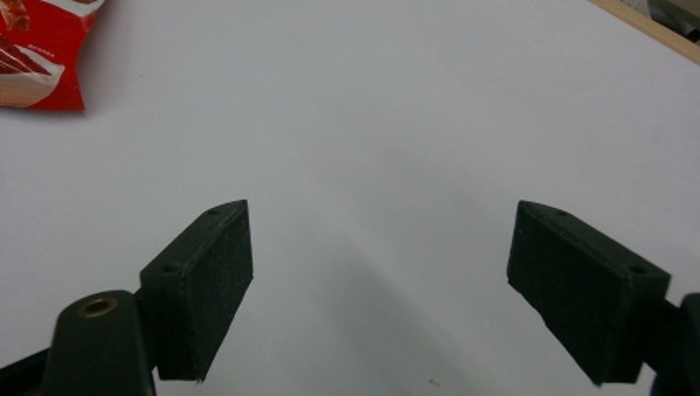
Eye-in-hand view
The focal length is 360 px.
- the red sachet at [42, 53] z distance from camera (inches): 6.2
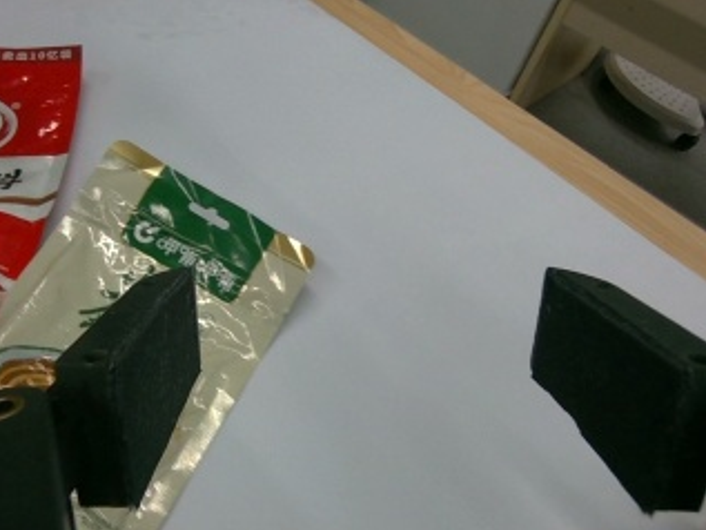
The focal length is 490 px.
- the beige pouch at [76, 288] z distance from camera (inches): 9.1
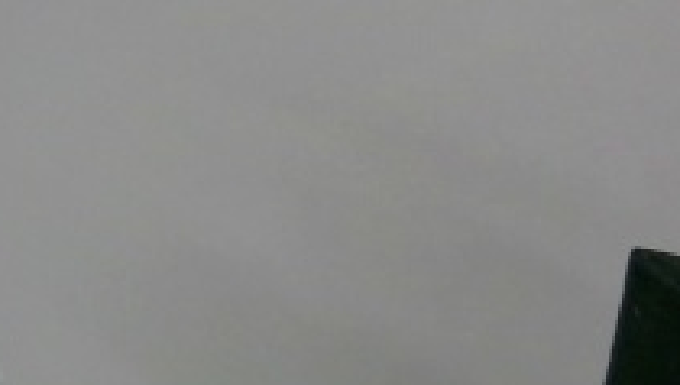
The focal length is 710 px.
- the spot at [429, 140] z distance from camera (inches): 10.3
